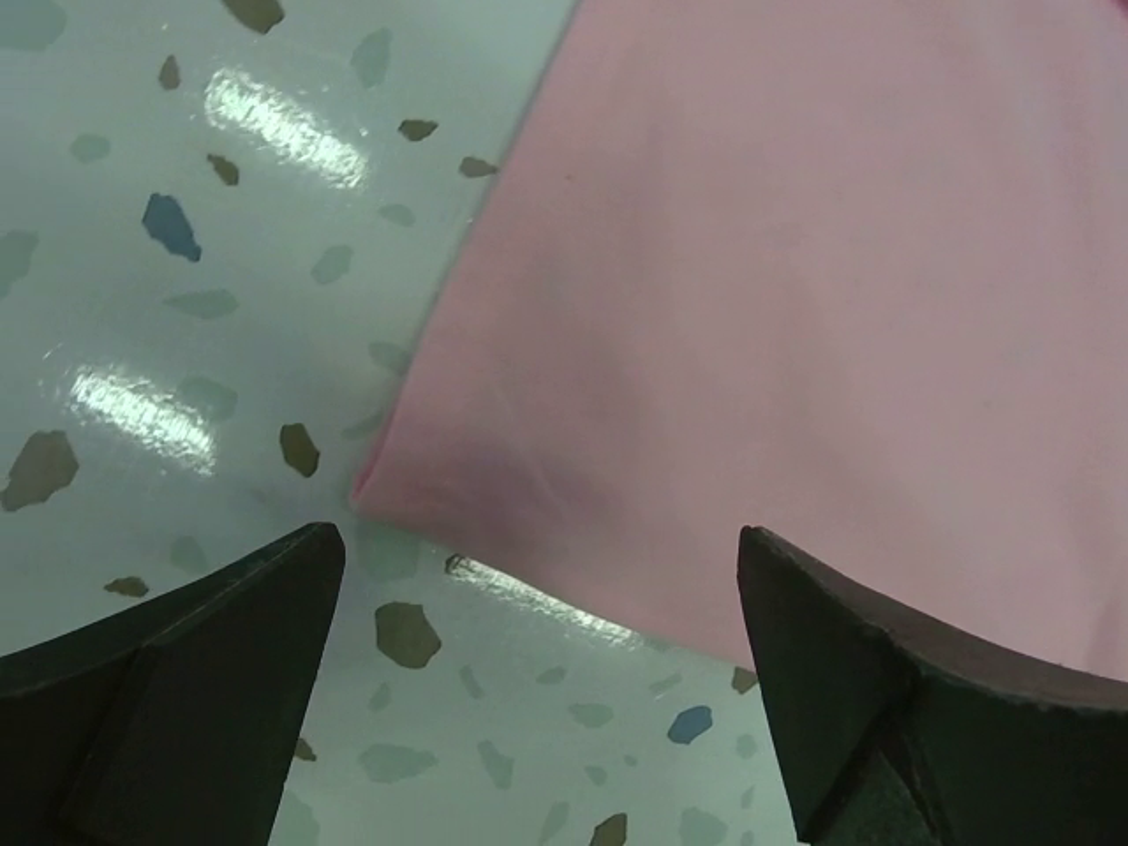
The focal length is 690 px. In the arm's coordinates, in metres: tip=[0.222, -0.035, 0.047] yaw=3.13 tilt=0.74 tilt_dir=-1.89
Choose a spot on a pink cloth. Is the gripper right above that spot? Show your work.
Pink cloth: at (788, 274)
Where the gripper would land: (503, 498)
Offset right in the picture ≈ 0.084 m
Offset up in the picture ≈ 0.062 m
Picture right, in the arm's axes = (cos(yaw), sin(yaw)) = (cos(3.13), sin(3.13)) = (-1.000, 0.012)
Picture up, in the arm's axes = (-sin(yaw), cos(yaw)) = (-0.012, -1.000)
Move = offset right * picture right + offset up * picture up = 0.084 * (-1.000, 0.012) + 0.062 * (-0.012, -1.000) = (-0.085, -0.061) m
Target = tip + move = (0.222, -0.035) + (-0.085, -0.061) = (0.137, -0.096) m
Length of the move = sqrt((-0.085)^2 + (-0.061)^2) = 0.105 m
Lined up (within 0.02 m)? 0.105 >= 0.02, so no
